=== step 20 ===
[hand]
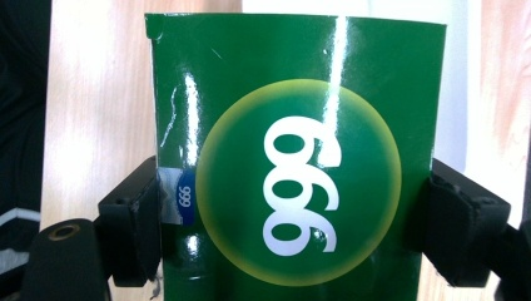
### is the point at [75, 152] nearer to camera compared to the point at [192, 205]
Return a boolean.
False

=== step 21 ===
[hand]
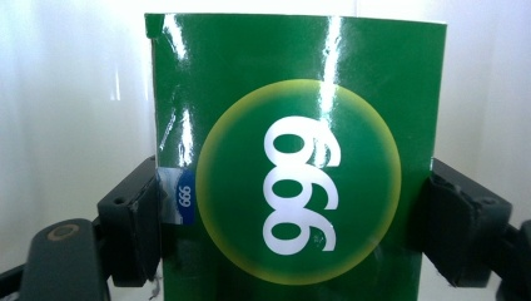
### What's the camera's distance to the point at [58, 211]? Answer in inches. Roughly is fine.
7 in

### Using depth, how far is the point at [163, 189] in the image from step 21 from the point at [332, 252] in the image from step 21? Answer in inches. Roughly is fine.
2 in

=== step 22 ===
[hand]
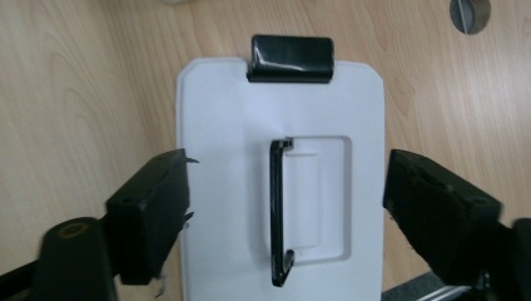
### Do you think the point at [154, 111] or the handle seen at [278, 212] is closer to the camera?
The handle seen at [278, 212]

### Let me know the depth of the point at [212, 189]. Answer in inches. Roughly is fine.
8 in

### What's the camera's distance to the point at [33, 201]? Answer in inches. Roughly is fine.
9 in

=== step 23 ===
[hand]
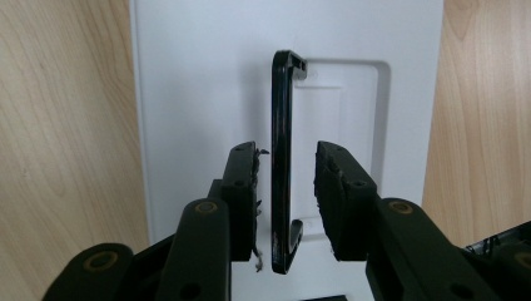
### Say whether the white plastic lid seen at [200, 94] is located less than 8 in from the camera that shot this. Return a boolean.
True

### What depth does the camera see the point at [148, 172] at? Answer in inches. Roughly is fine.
6 in

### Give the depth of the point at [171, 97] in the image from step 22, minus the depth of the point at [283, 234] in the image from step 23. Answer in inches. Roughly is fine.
5 in

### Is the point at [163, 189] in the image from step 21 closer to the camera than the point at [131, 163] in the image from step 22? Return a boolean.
True

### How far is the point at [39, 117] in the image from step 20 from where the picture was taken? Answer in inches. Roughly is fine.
15 in

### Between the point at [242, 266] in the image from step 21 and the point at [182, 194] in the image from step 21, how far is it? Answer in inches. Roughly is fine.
1 in

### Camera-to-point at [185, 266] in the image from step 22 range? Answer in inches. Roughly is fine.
9 in

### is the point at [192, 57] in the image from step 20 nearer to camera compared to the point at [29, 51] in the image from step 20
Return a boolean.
True

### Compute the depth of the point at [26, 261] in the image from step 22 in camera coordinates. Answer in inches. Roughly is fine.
9 in

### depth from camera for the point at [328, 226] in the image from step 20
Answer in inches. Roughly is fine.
3 in

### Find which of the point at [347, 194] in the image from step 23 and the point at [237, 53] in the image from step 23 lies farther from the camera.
The point at [237, 53] in the image from step 23

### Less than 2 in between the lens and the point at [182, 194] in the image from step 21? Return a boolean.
False

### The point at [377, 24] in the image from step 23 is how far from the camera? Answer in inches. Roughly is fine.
6 in

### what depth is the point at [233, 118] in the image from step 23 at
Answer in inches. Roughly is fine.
6 in

